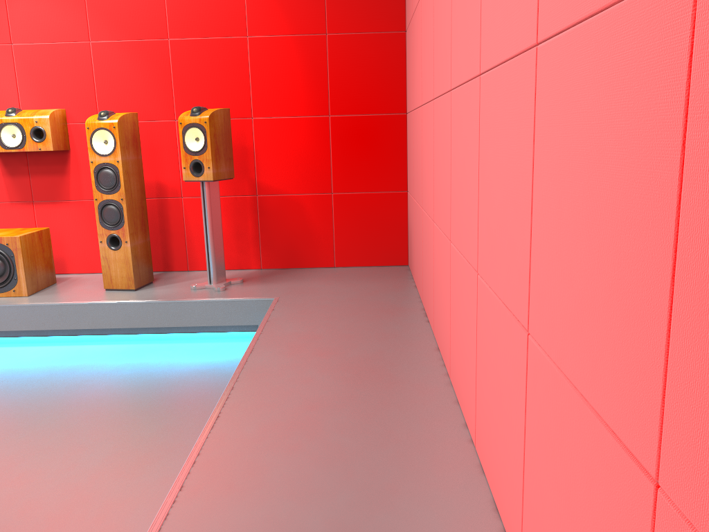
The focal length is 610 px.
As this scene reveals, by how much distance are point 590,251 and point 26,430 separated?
2.41 meters

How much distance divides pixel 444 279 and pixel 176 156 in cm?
242

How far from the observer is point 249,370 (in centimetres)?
235

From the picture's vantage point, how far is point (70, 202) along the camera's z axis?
13.4 feet

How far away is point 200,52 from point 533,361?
11.3 feet

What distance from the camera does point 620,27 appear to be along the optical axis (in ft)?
2.26

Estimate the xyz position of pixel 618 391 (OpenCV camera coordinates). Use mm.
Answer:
(310, 147, 721)

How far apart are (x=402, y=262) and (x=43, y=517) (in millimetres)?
2729

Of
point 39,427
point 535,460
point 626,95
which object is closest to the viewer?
point 626,95

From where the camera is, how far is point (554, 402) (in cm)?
97

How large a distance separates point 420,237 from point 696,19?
2.68 meters

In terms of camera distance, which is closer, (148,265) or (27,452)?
(27,452)

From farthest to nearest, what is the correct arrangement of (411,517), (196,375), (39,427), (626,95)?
(196,375) → (39,427) → (411,517) → (626,95)

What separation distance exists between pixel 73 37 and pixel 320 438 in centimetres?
331

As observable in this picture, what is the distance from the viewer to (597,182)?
30.3 inches

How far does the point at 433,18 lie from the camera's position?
2.41 m

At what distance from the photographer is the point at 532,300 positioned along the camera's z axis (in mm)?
1083

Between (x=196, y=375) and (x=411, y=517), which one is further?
(x=196, y=375)

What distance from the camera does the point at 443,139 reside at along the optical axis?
2.21 metres

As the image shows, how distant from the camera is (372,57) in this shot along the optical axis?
3886 millimetres

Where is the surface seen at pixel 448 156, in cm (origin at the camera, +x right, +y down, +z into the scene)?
(32, -37, 210)

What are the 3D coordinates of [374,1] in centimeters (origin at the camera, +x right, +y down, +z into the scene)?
(13, -165, 381)

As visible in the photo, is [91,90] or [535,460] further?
[91,90]
